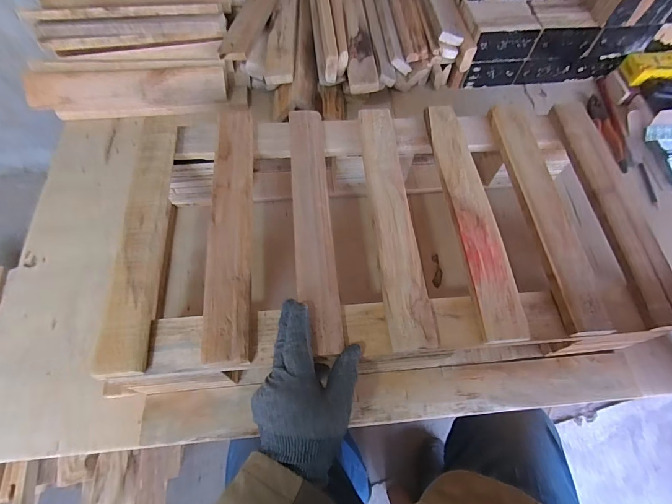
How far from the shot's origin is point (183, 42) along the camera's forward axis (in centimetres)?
69.2

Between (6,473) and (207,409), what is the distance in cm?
63.0

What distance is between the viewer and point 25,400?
0.446m

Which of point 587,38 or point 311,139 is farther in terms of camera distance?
point 587,38

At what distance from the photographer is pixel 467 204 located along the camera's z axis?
18.01 inches

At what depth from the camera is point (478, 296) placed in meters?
0.401

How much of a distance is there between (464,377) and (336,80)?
0.539m

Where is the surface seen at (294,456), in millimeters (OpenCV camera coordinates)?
(-38, 186, 317)

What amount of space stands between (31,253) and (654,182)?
1.060 meters

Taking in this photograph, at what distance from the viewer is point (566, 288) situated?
1.343 feet

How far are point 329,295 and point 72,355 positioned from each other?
372mm

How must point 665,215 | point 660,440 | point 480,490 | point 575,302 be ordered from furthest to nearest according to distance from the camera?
point 660,440 → point 665,215 → point 480,490 → point 575,302

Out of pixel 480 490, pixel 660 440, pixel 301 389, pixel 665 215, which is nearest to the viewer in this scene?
pixel 301 389

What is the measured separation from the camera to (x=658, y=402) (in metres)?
1.009

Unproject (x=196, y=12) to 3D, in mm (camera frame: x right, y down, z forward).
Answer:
(-256, -439, 671)

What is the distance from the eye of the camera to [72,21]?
2.200 feet

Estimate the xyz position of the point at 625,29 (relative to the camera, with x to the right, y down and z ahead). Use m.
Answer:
(0.531, -0.406, 0.663)

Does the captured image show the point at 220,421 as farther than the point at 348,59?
No

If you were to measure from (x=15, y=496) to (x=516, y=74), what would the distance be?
1324 millimetres

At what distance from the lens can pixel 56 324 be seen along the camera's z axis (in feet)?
1.624

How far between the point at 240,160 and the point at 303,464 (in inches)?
14.16

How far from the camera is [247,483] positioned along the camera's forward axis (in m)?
0.308

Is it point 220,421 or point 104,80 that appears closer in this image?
point 220,421
